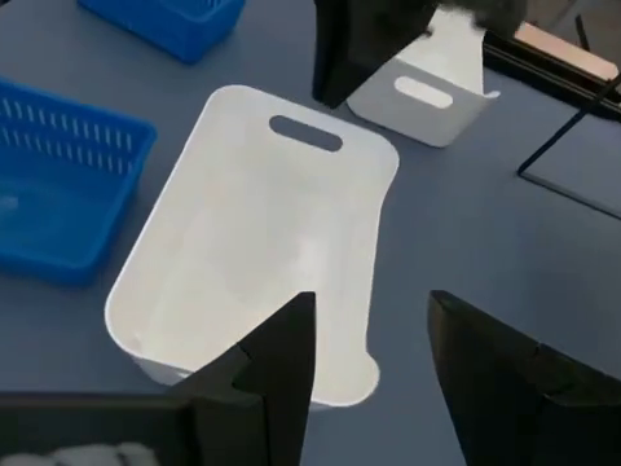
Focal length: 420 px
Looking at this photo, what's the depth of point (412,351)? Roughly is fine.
0.31 m
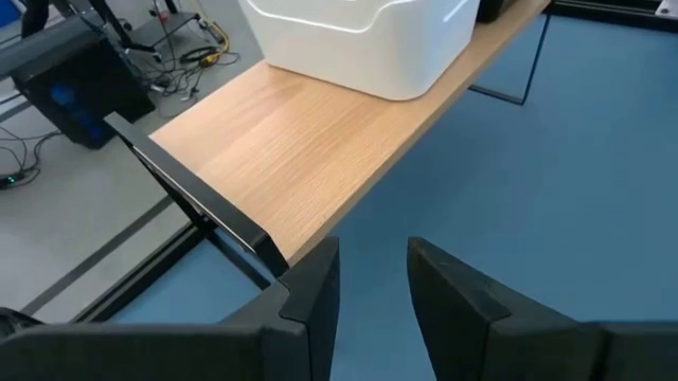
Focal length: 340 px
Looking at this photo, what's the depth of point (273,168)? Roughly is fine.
0.25 m
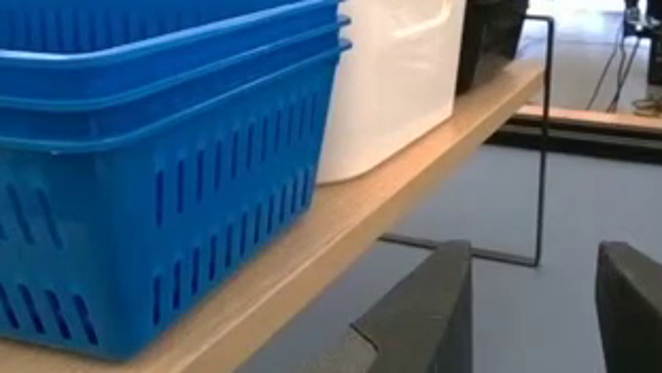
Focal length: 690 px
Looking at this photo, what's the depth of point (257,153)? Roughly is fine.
0.19 m
